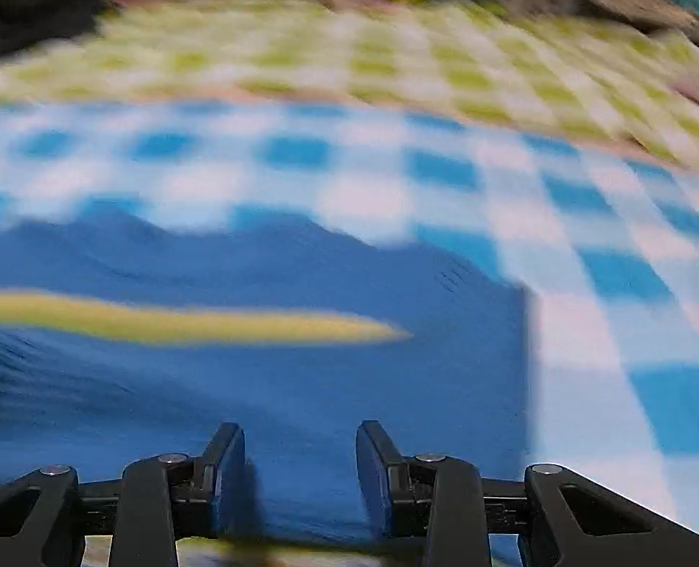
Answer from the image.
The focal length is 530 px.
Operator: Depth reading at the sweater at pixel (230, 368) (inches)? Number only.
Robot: 8.0
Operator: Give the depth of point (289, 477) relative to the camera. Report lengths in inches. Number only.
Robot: 6.5
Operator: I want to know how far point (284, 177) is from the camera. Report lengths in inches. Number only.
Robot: 14.5
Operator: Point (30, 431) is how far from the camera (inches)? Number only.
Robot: 6.3
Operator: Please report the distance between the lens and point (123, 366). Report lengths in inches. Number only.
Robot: 7.3
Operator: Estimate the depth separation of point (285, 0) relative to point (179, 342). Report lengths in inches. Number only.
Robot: 33.0
